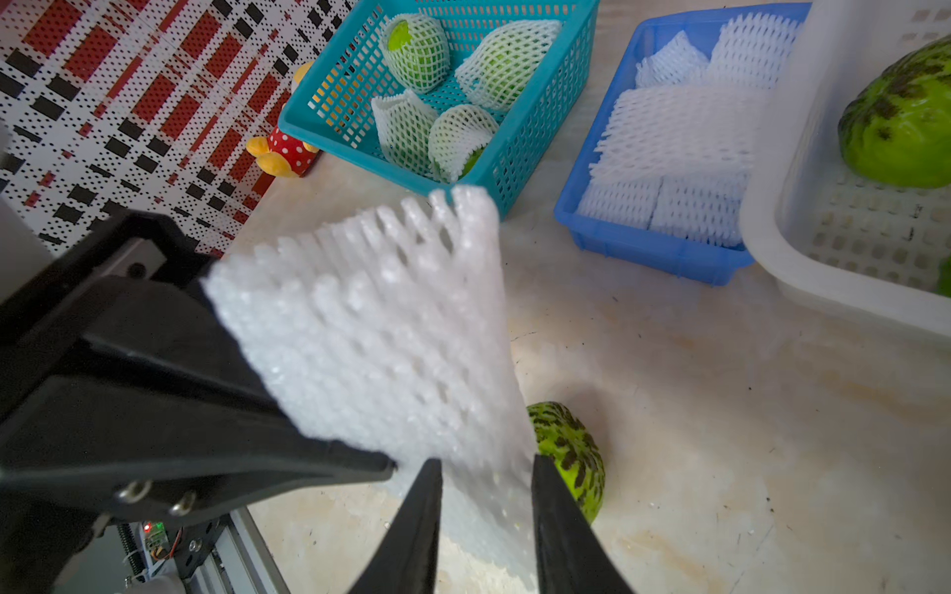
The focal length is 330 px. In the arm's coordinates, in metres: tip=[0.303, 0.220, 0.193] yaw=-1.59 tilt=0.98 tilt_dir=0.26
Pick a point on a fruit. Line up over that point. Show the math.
Fruit: pixel (562, 438)
Where the gripper would land: (577, 474)
Gap right in the picture ≈ 0.003 m
Gap up in the picture ≈ 0.019 m
Picture right, in the arm's axes = (cos(yaw), sin(yaw)) = (cos(-1.59), sin(-1.59)) = (-0.019, -1.000)
Picture up, in the arm's axes = (-sin(yaw), cos(yaw)) = (1.000, -0.019)
Move = gap right * picture right + gap up * picture up = 0.003 * (-0.019, -1.000) + 0.019 * (1.000, -0.019) = (0.019, -0.003) m
Goal = tip + move = (0.303, 0.220) + (0.019, -0.003) = (0.322, 0.217) m
Distance to move = sqrt(0.019^2 + (-0.003)^2) = 0.019 m
Lined up already (within 0.02 m)? 0.019 < 0.02, so yes
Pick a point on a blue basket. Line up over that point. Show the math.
Blue basket: pixel (685, 252)
Where the gripper would land: (577, 474)
Gap right in the picture ≈ 0.093 m
Gap up in the picture ≈ 0.121 m
Picture right, in the arm's axes = (cos(yaw), sin(yaw)) = (cos(-1.59), sin(-1.59)) = (-0.019, -1.000)
Picture up, in the arm's axes = (-sin(yaw), cos(yaw)) = (1.000, -0.019)
Move = gap right * picture right + gap up * picture up = 0.093 * (-0.019, -1.000) + 0.121 * (1.000, -0.019) = (0.119, -0.095) m
Goal = tip + move = (0.303, 0.220) + (0.119, -0.095) = (0.422, 0.125) m
Distance to move = sqrt(0.119^2 + (-0.095)^2) = 0.152 m
Lined up already (within 0.02 m)? 0.152 >= 0.02, so no
